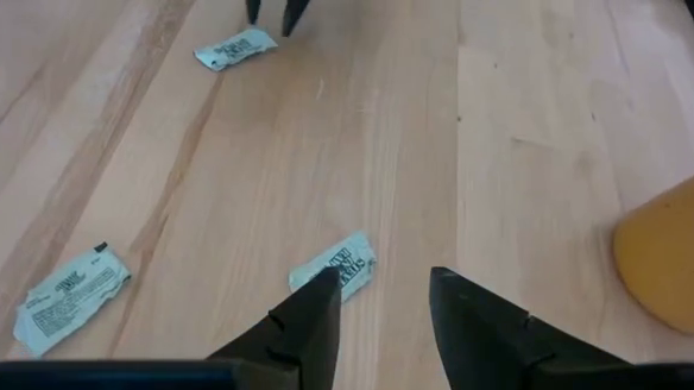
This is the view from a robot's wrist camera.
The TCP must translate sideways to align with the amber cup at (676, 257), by 7.6in right.
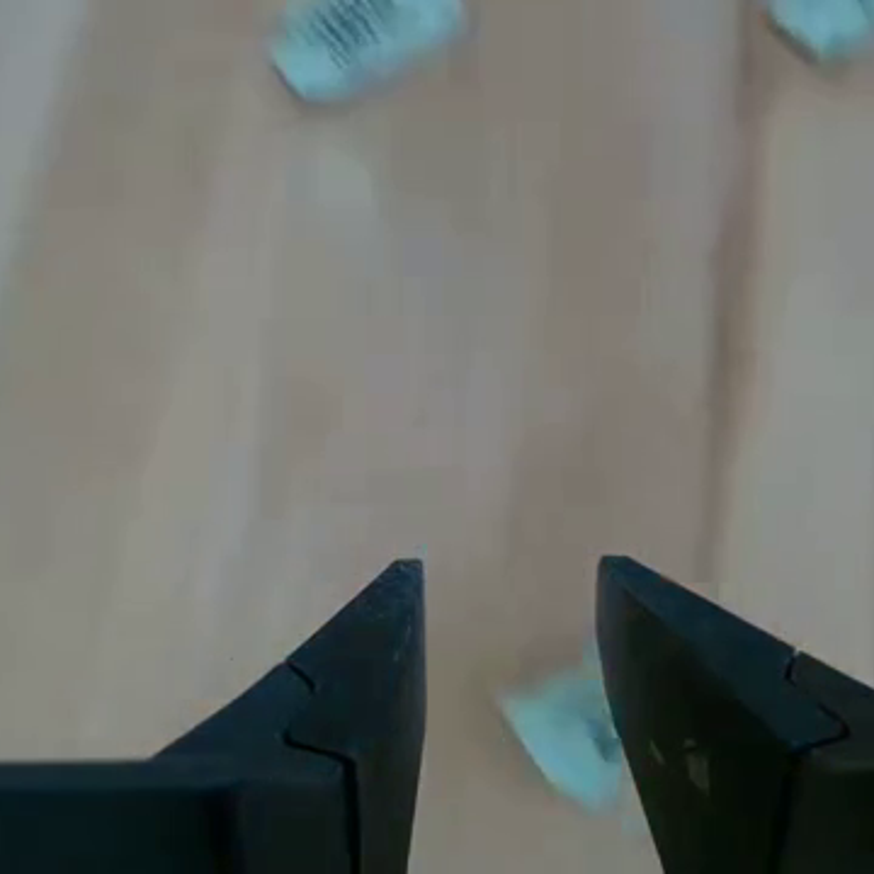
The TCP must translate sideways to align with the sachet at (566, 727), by 0.8in right.
